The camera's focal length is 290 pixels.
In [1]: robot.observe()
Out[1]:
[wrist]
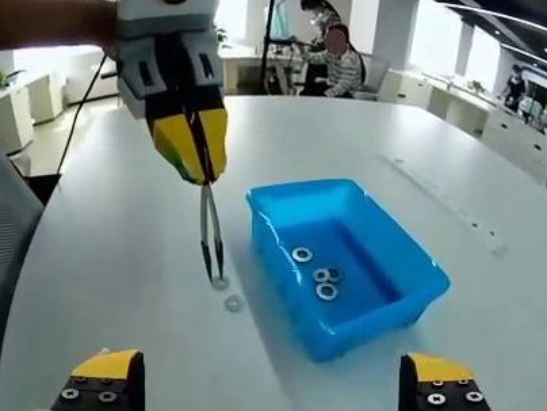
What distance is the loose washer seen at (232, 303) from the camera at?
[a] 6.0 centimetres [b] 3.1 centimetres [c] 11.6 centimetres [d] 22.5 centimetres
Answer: [d] 22.5 centimetres
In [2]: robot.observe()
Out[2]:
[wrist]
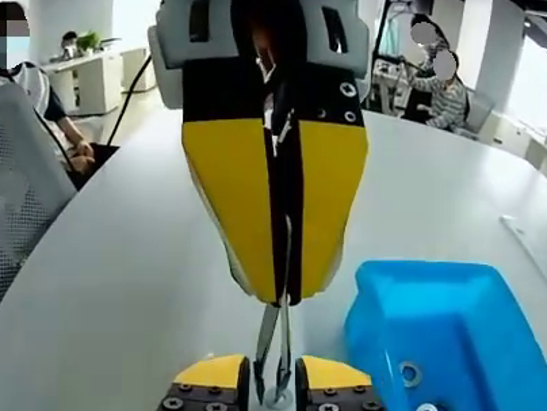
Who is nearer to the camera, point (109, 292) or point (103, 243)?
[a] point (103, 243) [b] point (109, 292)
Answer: [b] point (109, 292)
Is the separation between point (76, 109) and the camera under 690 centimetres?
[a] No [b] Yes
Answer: [b] Yes
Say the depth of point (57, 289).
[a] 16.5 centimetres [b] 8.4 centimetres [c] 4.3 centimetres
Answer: [a] 16.5 centimetres
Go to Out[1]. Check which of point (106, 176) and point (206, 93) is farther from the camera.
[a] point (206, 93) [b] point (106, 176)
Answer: [b] point (106, 176)
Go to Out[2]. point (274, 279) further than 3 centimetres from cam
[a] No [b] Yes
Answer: [b] Yes
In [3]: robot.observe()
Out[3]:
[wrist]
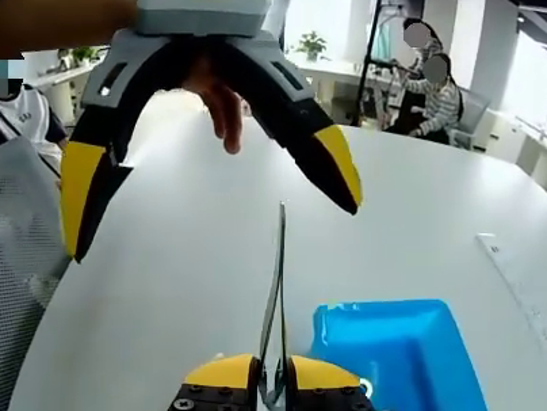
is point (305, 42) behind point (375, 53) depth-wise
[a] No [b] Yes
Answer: [b] Yes
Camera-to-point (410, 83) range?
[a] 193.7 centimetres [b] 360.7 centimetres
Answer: [a] 193.7 centimetres
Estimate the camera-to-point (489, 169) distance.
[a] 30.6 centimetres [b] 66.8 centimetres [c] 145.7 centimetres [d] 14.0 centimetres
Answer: [b] 66.8 centimetres
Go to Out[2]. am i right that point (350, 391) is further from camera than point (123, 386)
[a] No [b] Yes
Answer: [a] No
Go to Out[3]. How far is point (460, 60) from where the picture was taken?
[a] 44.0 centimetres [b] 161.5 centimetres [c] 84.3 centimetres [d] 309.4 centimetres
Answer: [d] 309.4 centimetres
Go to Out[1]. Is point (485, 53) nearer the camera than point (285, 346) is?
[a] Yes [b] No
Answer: [b] No
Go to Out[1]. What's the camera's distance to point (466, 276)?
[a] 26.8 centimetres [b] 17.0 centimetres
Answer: [a] 26.8 centimetres
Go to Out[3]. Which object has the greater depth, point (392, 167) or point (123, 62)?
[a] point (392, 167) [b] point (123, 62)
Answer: [a] point (392, 167)
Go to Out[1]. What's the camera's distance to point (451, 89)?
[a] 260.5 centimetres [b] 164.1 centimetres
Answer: [a] 260.5 centimetres
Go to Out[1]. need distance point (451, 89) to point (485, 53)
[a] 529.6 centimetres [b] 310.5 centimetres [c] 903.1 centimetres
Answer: [b] 310.5 centimetres
